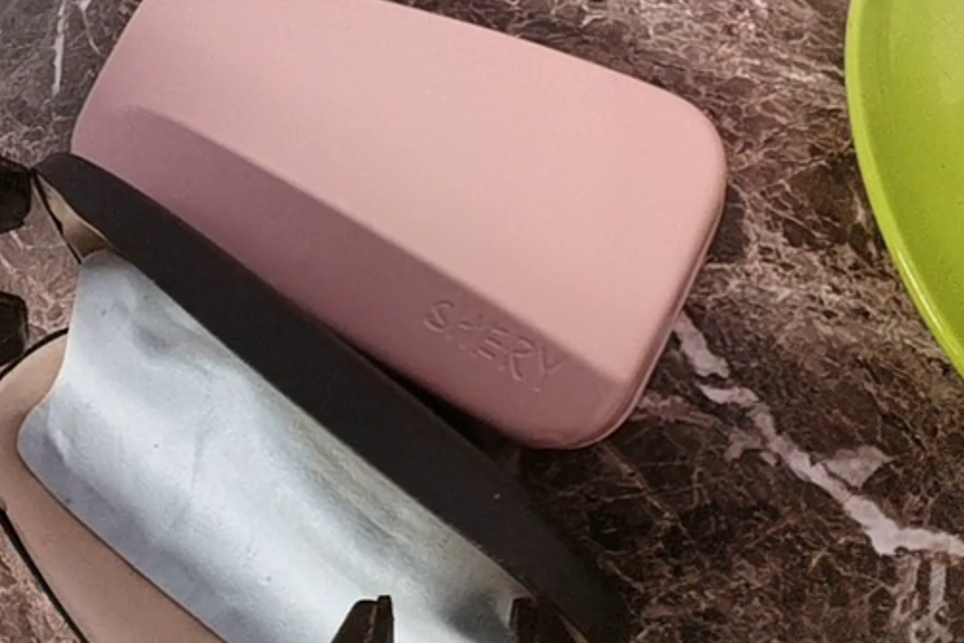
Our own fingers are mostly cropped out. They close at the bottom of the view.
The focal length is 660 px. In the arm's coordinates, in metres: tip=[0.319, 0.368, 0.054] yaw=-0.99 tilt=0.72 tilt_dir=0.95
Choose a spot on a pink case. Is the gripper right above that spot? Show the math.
Pink case: pixel (486, 204)
Spot straight below the gripper: (476, 604)
Gap right in the picture ~ 0.004 m
Gap up in the picture ~ 0.072 m
Picture right, in the arm's axes = (cos(yaw), sin(yaw)) = (cos(-0.99), sin(-0.99)) = (0.549, -0.836)
Picture up, in the arm's axes = (-sin(yaw), cos(yaw)) = (0.836, 0.549)
Move = gap right * picture right + gap up * picture up = 0.004 * (0.549, -0.836) + 0.072 * (0.836, 0.549) = (0.062, 0.036) m
New position = tip + move = (0.319, 0.368) + (0.062, 0.036) = (0.381, 0.404) m
Length of the move = sqrt(0.062**2 + 0.036**2) = 0.072 m
Lined up (within 0.02 m)? 0.072 >= 0.02, so no
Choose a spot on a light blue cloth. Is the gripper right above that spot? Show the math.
Light blue cloth: pixel (183, 459)
Spot straight below the gripper: (476, 604)
Gap right in the picture ~ -0.073 m
Gap up in the picture ~ 0.024 m
Picture right, in the arm's axes = (cos(yaw), sin(yaw)) = (cos(-0.99), sin(-0.99)) = (0.549, -0.836)
Picture up, in the arm's axes = (-sin(yaw), cos(yaw)) = (0.836, 0.549)
Move = gap right * picture right + gap up * picture up = -0.073 * (0.549, -0.836) + 0.024 * (0.836, 0.549) = (-0.020, 0.074) m
New position = tip + move = (0.319, 0.368) + (-0.020, 0.074) = (0.299, 0.442) m
Length of the move = sqrt((-0.020)**2 + 0.074**2) = 0.077 m
Lined up (within 0.02 m)? 0.077 >= 0.02, so no
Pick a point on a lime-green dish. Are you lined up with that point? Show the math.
Lime-green dish: pixel (963, 27)
Spot straight below the gripper: (476, 604)
Gap right in the picture ~ 0.117 m
Gap up in the picture ~ 0.117 m
Picture right, in the arm's axes = (cos(yaw), sin(yaw)) = (cos(-0.99), sin(-0.99)) = (0.549, -0.836)
Picture up, in the arm's axes = (-sin(yaw), cos(yaw)) = (0.836, 0.549)
Move = gap right * picture right + gap up * picture up = 0.117 * (0.549, -0.836) + 0.117 * (0.836, 0.549) = (0.162, -0.034) m
New position = tip + move = (0.319, 0.368) + (0.162, -0.034) = (0.481, 0.334) m
Length of the move = sqrt(0.162**2 + (-0.034)**2) = 0.166 m
Lined up (within 0.02 m)? 0.166 >= 0.02, so no
